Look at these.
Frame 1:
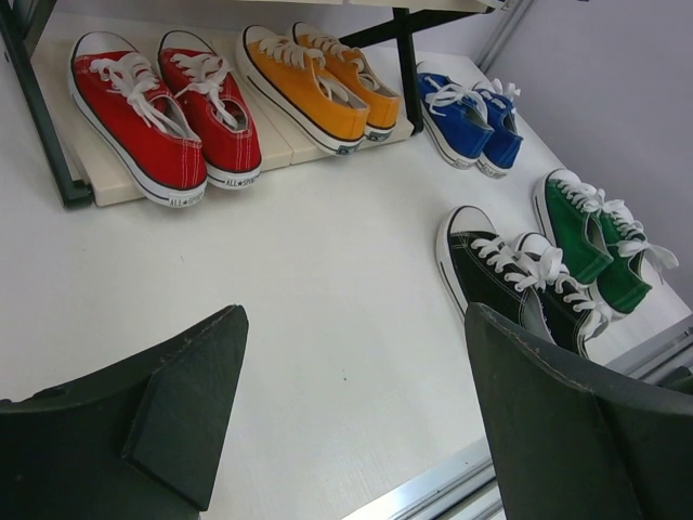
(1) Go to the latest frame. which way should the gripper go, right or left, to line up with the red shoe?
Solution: left
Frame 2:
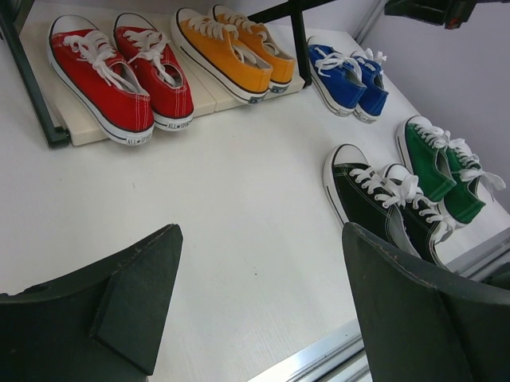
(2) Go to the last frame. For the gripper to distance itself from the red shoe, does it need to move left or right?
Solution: right
